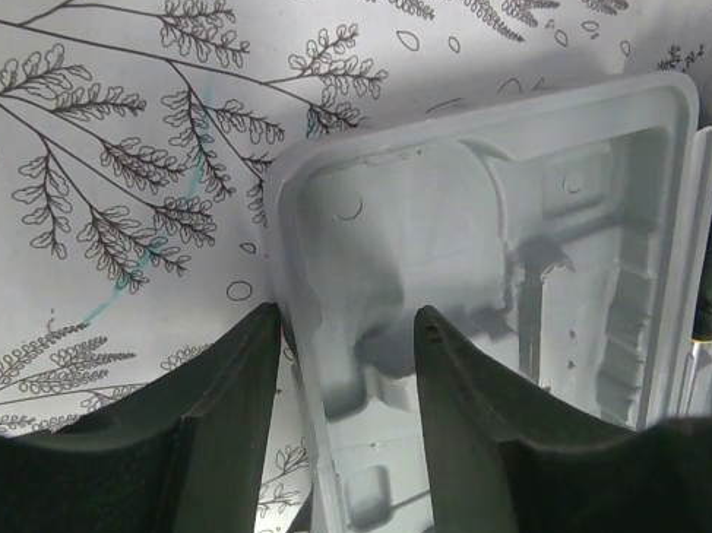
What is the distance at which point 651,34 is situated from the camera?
16.3cm

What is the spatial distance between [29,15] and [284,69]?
0.165ft

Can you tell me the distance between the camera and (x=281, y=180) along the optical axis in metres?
0.12

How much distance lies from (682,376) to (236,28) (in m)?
0.19

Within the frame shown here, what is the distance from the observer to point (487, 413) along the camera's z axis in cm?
8.1

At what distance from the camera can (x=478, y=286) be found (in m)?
0.17

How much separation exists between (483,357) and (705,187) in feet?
0.34

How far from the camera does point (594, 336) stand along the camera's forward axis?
0.641ft

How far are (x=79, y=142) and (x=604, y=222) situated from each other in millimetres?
146

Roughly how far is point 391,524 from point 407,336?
68 mm

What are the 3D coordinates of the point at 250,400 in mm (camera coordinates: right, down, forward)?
(-20, 26, 111)

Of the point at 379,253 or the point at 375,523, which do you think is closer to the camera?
the point at 379,253

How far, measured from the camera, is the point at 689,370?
206 millimetres

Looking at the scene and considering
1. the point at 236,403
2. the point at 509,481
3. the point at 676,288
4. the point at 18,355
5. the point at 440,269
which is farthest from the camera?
the point at 676,288

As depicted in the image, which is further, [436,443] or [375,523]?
[375,523]

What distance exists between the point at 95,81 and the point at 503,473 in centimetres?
10.3

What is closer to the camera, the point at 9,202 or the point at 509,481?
the point at 509,481

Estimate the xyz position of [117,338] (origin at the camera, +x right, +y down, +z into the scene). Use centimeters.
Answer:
(-5.7, 1.7, 13.5)

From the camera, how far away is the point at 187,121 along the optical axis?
4.82 inches

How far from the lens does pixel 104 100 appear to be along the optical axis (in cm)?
11.4

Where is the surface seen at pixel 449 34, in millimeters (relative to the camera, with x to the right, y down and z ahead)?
(23, -58, 138)

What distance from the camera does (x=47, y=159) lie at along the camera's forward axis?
4.51 inches

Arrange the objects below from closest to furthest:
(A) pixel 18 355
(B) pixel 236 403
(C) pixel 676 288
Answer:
1. (B) pixel 236 403
2. (A) pixel 18 355
3. (C) pixel 676 288
